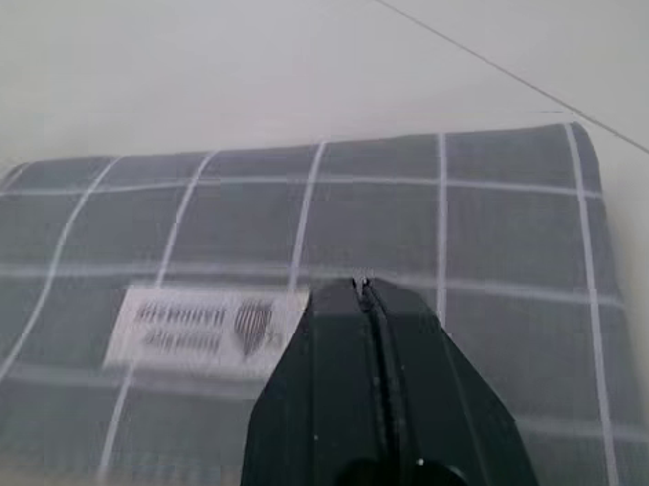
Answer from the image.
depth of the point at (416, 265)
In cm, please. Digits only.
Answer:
14.7
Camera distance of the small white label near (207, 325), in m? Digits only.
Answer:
0.146
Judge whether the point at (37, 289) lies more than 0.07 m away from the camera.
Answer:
Yep
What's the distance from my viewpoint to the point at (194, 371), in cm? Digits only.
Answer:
13.7
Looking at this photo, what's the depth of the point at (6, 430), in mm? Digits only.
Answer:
135
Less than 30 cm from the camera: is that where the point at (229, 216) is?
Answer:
Yep
